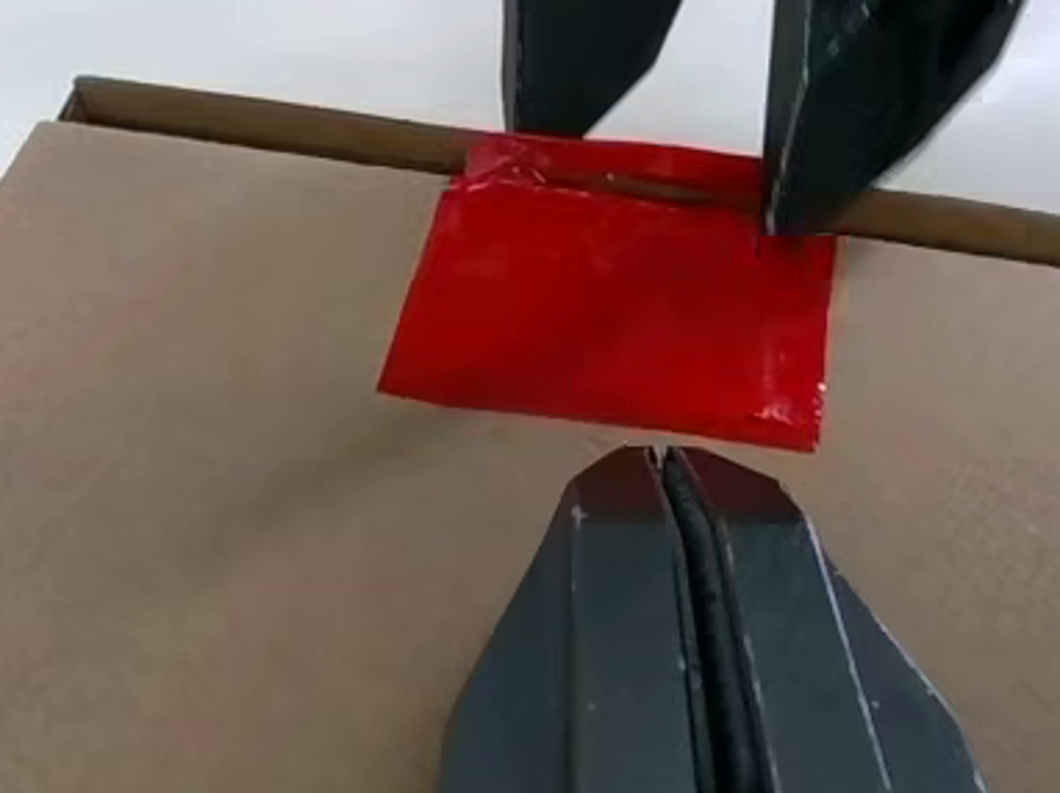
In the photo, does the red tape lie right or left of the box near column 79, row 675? right
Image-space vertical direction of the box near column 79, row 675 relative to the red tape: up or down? down
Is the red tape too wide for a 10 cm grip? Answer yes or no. no
